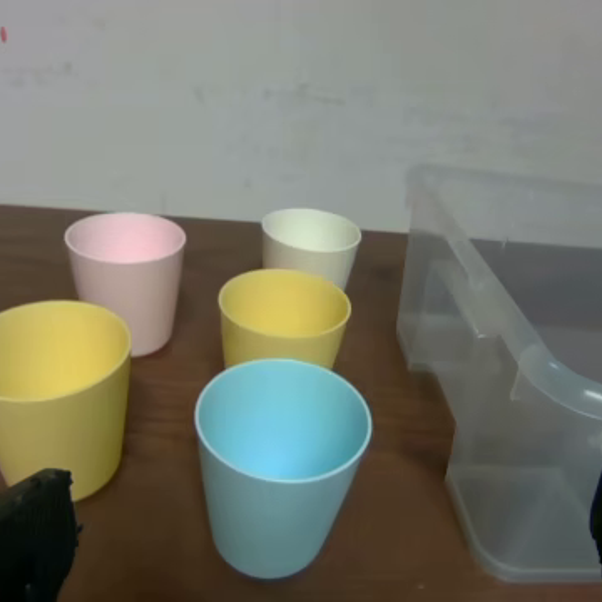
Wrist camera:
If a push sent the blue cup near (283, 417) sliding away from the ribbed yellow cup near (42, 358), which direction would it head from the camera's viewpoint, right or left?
Right

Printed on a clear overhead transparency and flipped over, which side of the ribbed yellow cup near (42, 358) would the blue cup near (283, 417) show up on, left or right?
Left

